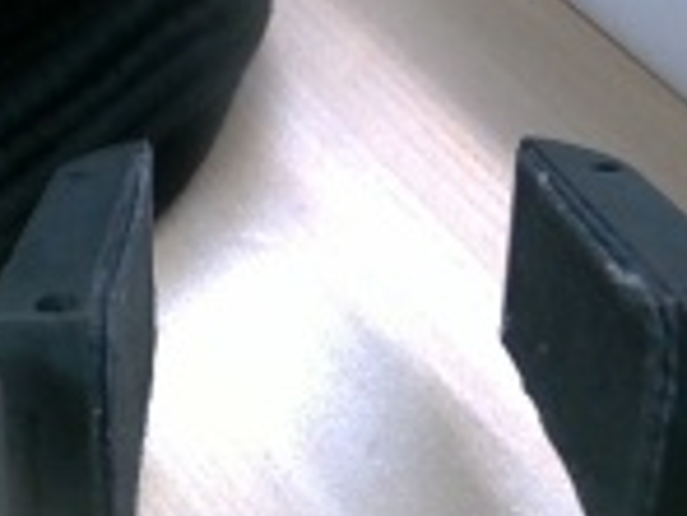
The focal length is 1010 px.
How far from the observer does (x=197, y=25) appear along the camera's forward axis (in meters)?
0.14

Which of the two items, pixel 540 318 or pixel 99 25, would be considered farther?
pixel 99 25

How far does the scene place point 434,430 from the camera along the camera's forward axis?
0.13m

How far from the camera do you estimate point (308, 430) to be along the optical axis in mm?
133

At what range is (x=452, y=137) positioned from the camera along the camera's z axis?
0.15 m

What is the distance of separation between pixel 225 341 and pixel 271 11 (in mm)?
52

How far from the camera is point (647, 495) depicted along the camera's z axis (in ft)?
0.25

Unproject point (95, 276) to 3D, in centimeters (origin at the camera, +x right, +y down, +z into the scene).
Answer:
(-1.8, 0.1, 7.1)

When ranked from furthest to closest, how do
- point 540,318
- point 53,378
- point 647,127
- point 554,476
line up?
point 647,127, point 554,476, point 540,318, point 53,378

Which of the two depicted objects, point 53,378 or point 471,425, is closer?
point 53,378

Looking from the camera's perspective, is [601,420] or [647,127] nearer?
[601,420]

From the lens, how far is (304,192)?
0.15m

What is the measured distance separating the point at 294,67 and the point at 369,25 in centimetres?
1.4

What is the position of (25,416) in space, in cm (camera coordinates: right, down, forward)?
(-2.1, 1.1, 6.7)

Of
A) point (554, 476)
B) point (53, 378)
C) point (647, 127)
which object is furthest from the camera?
point (647, 127)

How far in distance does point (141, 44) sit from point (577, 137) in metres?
0.07

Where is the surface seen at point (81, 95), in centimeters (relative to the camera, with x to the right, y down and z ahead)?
(-3.6, -2.2, 13.5)

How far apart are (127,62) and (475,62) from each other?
0.180 feet

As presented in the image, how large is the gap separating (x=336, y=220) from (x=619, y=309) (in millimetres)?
72

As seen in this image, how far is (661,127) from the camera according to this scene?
6.09 inches

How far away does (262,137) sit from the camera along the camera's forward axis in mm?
151

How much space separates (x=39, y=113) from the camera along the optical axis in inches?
5.16

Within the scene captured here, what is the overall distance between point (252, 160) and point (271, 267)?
0.02 meters
